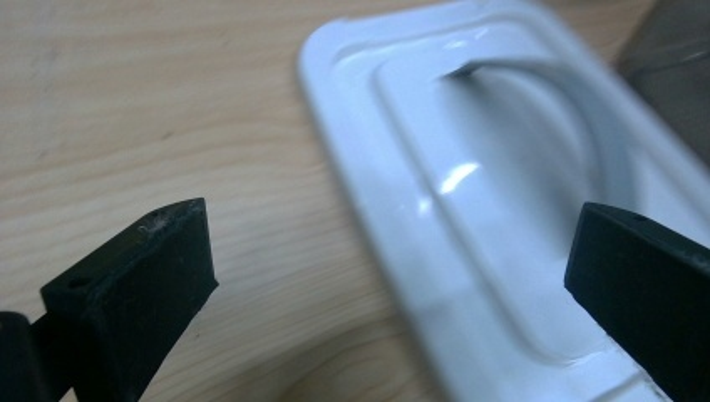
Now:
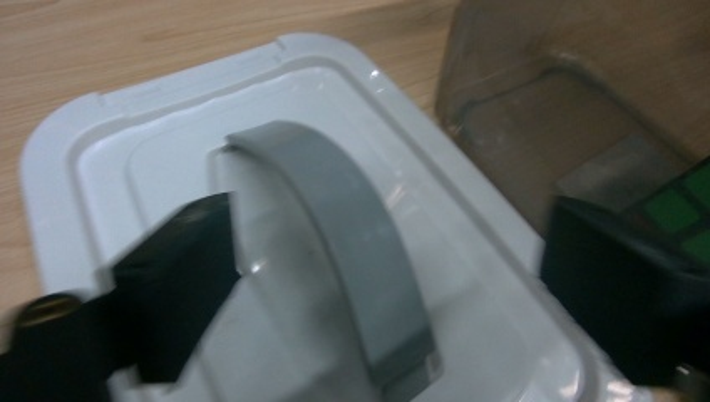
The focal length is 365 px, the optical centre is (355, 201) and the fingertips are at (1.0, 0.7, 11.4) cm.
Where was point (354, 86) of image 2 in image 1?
[544, 42]
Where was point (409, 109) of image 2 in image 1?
[598, 66]
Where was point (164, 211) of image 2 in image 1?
[407, 116]
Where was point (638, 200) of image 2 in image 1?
out of view
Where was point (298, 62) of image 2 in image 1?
[495, 17]
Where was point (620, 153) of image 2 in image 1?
out of view
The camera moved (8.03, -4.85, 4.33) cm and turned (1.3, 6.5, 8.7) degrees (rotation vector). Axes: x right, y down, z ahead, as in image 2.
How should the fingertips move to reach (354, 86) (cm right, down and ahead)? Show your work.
Same point in image 1: (544, 42)
Lens distortion: small
Without the rotation = (544, 42) rotated by (-1.3, -6.5, -8.7) degrees = (469, 37)
Disparity in x = 469 - 354 = 115 px
Pixels from centre = 469 - 355 = 114 px
Depth = (focal length * move right - pixels from centre * move ahead) / disparity = (365 * 8.03 - 114 * 4.33) / 115 = (2930.95 - 493.62) / 115 = 2437.33 / 115 = 21.2 cm
Right of the camera = (x - centre x) * depth / focal length = (354 - 355) * 21.2 / 365 = -0.1 cm
Down from the camera = (y - centre y) * depth / focal length = (86 - 201) * 21.2 / 365 = -6.7 cm
Offset = (right, down, depth) - fingertips = (-0.1, -6.7, 21.2) - (1.0, 0.7, 11.4) = (-1.1, -7.4, 9.8) cm
Would closing now pinch that exact spot? no
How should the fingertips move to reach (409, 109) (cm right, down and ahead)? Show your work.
Same point in image 1: (598, 66)
Lens distortion: small
Without the rotation = (598, 66) rotated by (-1.3, -6.5, -8.7) degrees = (520, 54)
Disparity in x = 520 - 409 = 111 px
Pixels from centre = 520 - 355 = 165 px
Depth = (focal length * move right - pixels from centre * move ahead) / disparity = (365 * 8.03 - 165 * 4.33) / 111 = (2930.95 - 714.45) / 111 = 2216.5 / 111 = 20.0 cm
Right of the camera = (x - centre x) * depth / focal length = (409 - 355) * 20.0 / 365 = 3.0 cm
Down from the camera = (y - centre y) * depth / focal length = (109 - 201) * 20.0 / 365 = -5.0 cm
Offset = (right, down, depth) - fingertips = (3.0, -5.0, 20.0) - (1.0, 0.7, 11.4) = (2.0, -5.7, 8.6) cm
Would closing now pinch that exact spot? no
